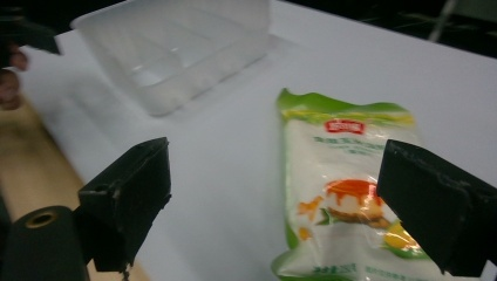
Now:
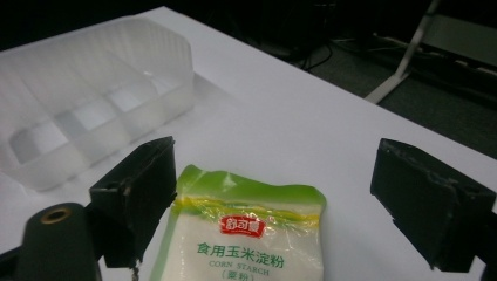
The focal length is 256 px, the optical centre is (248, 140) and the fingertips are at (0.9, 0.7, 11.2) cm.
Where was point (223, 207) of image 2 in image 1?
[323, 116]
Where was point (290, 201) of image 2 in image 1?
[381, 110]
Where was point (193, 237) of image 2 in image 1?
[308, 133]
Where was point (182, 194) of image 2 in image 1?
[283, 110]
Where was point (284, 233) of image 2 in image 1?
[383, 129]
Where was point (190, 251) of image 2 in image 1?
[309, 140]
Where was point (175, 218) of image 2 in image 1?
[285, 123]
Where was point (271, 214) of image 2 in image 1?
[368, 117]
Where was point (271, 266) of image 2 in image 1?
[380, 149]
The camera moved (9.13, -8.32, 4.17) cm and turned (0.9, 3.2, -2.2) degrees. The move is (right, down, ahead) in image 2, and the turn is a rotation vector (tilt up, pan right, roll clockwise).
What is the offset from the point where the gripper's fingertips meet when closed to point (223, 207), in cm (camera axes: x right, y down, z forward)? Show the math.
In image 1: (323, 116)
Lens distortion: small
Corrected for the turn = (323, 116) rotated by (-0.9, -3.2, 2.2) degrees = (308, 123)
Disparity in x = 308 - 223 = 85 px
Pixels from centre = 308 - 248 = 60 px
Depth = (focal length * move right - pixels from centre * move ahead) / disparity = (256 * 9.13 - 60 * 4.17) / 85 = (2337.28 - 250.2) / 85 = 2087.08 / 85 = 24.6 cm
Right of the camera = (x - centre x) * depth / focal length = (223 - 248) * 24.6 / 256 = -2.4 cm
Down from the camera = (y - centre y) * depth / focal length = (207 - 140) * 24.6 / 256 = 6.4 cm
From the fingertips = (right, down, depth) - fingertips = (-2.4, 6.4, 24.6) - (0.9, 0.7, 11.2) = (-3.3, 5.7, 13.4) cm
Between the fingers? no
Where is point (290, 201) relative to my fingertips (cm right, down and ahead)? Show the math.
In image 1: (381, 110)
Lens distortion: small
Corrected for the turn = (381, 110) rotated by (-0.9, -3.2, 2.2) degrees = (364, 120)
Disparity in y = 120 - 201 = -81 px
Pixels from centre = 120 - 140 = -20 px
Depth = (focal length * move down - pixels from centre * move ahead) / disparity = (256 * (-8.32) - (-20) * 4.17) / (-81) = (-2129.92 - (-83.4)) / (-81) = -2046.52 / (-81) = 25.3 cm
Right of the camera = (x - centre x) * depth / focal length = (290 - 248) * 25.3 / 256 = 4.2 cm
Down from the camera = (y - centre y) * depth / focal length = (201 - 140) * 25.3 / 256 = 6.0 cm
From the fingertips = (right, down, depth) - fingertips = (4.2, 6.0, 25.3) - (0.9, 0.7, 11.2) = (3.3, 5.3, 14.1) cm
Between the fingers? no
